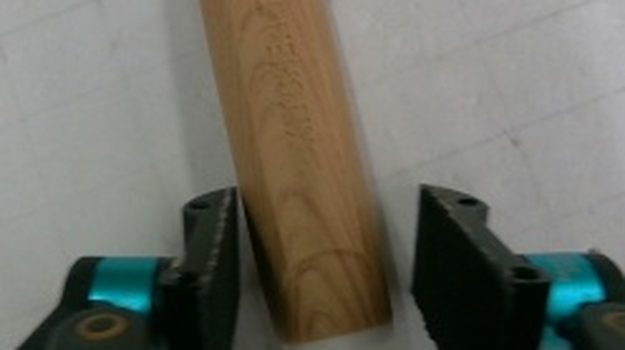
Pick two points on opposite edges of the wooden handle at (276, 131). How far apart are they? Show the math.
Actual size ~ 2.1 cm
Endpoints: (232, 142), (350, 114)
Size in the image = sqrt((350 - 232)**2 + (142 - 114)**2) = 121 px
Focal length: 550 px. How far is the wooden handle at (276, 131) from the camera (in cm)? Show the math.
Depth = focal length * actual size / size in the image = 550 * 2.1 / 121 = 9.5 cm
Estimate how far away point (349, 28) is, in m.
0.11
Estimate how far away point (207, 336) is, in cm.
7.0
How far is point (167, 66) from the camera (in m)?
0.12
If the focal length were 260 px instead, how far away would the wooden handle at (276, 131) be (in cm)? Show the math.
Depth = focal length * actual size / size in the image = 260 * 2.1 / 121 = 4.5 cm
